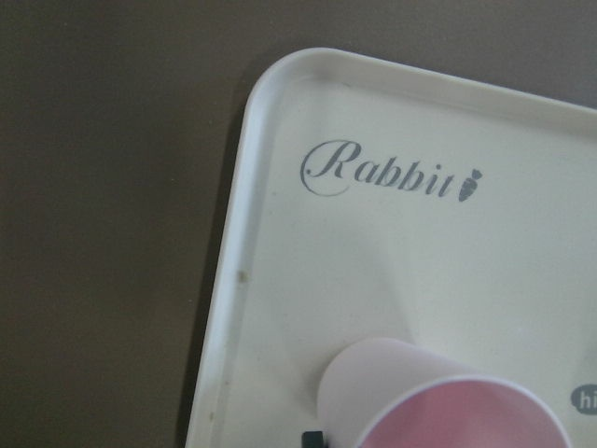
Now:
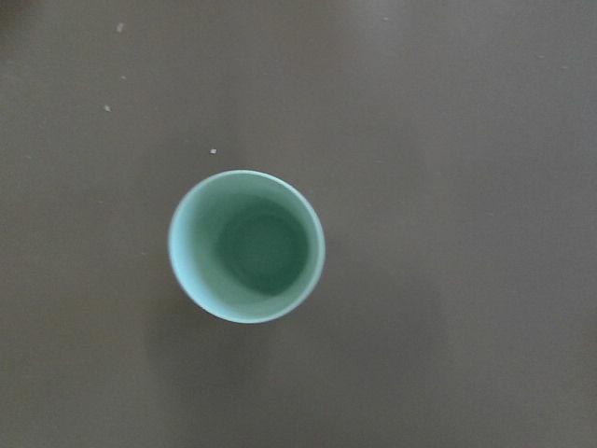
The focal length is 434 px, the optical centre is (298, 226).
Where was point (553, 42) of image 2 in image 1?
out of view
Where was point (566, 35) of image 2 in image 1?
out of view
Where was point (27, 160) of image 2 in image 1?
out of view
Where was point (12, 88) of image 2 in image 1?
out of view
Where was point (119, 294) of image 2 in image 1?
out of view
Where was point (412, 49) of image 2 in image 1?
out of view
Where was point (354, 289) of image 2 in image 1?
out of view
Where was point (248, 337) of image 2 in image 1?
out of view
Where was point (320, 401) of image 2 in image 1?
out of view
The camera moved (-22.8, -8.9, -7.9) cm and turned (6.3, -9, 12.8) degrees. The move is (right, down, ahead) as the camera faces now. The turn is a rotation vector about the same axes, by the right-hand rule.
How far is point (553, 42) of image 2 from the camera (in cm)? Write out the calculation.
Same point in image 1: out of view, so can't triangulate
Depth by eye ≈ 30.0 cm
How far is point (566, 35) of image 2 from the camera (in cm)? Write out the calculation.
Same point in image 1: out of view, so can't triangulate
Depth by eye ≈ 30.0 cm
